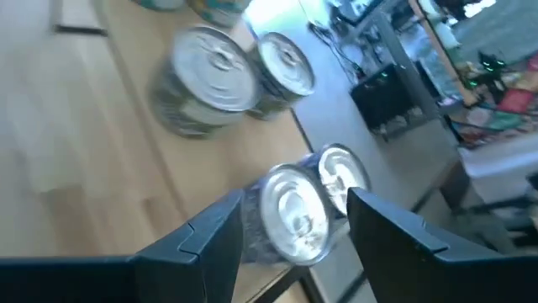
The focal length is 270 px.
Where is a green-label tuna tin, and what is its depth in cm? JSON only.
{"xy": [284, 71], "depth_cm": 29.9}
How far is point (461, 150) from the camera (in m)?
4.736
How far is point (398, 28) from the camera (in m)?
3.072
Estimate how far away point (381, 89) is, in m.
2.747
